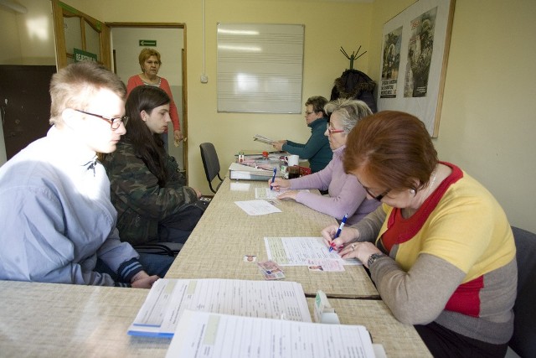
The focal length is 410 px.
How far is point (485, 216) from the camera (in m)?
0.702
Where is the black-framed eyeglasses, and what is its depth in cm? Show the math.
Position in the image: (109, 119)
Edges: (74, 110), (126, 123)
Size in pixels = √((126 − 74)² + (123 − 110)²) = 54 px
Physical size ≈ 12.5 cm
Depth = focal length × physical size / size in pixels = 410 × 12.5 / 54 = 94.9 cm
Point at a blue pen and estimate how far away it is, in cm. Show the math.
Position in the image: (338, 230)
Edges: (329, 251), (347, 214)
Size in pixels = √((347 − 329)² + (251 − 214)²) = 41 px
Physical size ≈ 9.8 cm
Depth = focal length × physical size / size in pixels = 410 × 9.8 / 41 = 98.0 cm
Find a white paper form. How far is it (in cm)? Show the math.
Position in the image: (217, 302)
Edges: (140, 308), (304, 295)
Size in pixels = √((304 − 140)² + (308 − 295)²) = 165 px
Physical size ≈ 27.7 cm
Depth = focal length × physical size / size in pixels = 410 × 27.7 / 165 = 68.8 cm
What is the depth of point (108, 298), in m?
0.701
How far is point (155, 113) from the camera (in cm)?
137.3
